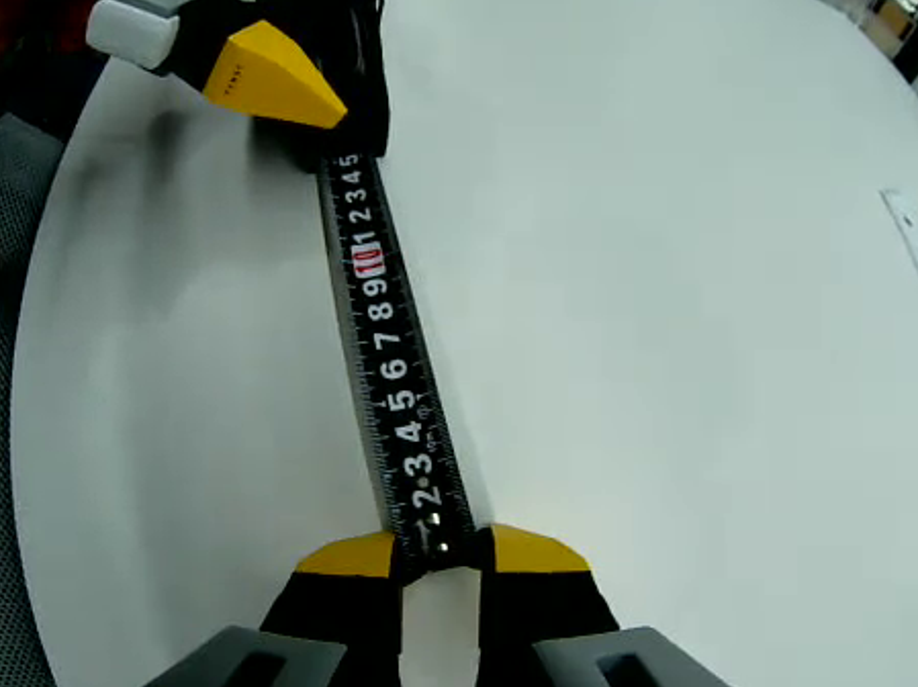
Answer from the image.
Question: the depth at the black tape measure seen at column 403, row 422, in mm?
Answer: 117 millimetres

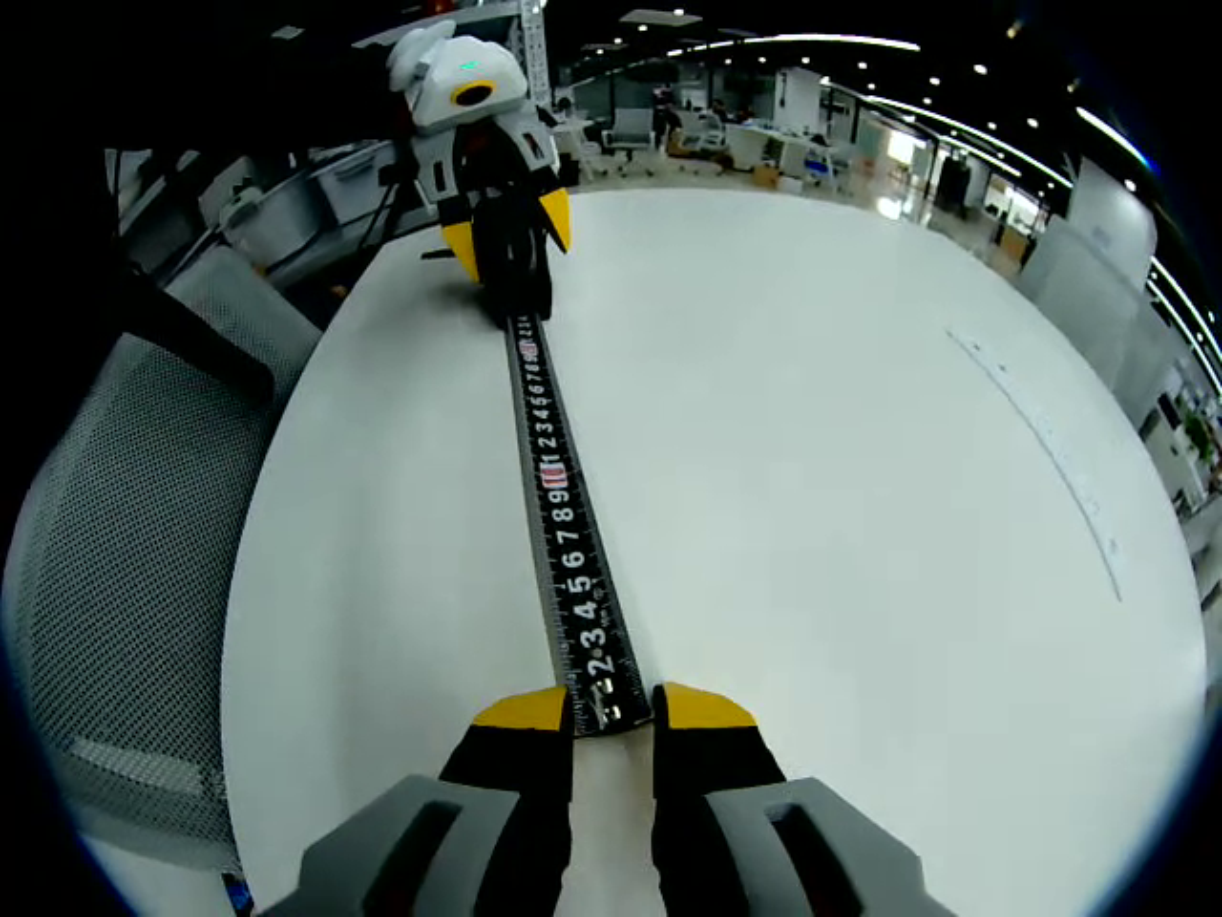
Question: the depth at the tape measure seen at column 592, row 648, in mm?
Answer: 126 millimetres

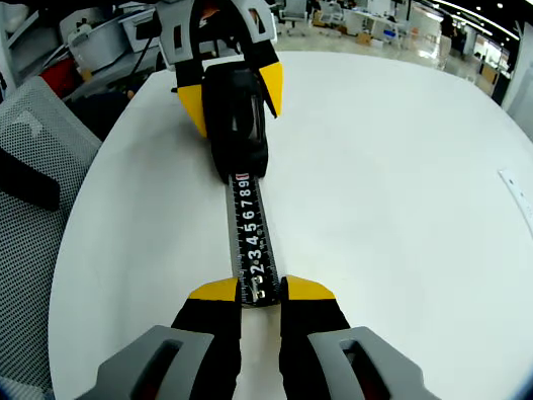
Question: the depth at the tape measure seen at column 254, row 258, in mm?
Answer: 127 millimetres

